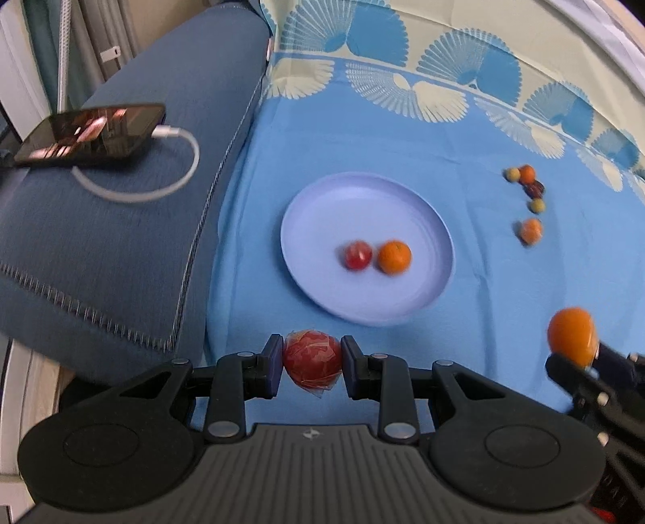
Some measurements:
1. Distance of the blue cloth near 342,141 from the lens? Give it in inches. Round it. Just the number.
17
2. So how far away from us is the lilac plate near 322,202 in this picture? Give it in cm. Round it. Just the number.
36
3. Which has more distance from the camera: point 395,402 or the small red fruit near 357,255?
small red fruit near 357,255
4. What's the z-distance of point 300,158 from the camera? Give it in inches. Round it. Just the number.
16
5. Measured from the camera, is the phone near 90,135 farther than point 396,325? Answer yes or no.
no
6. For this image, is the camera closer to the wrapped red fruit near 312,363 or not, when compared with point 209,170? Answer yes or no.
yes
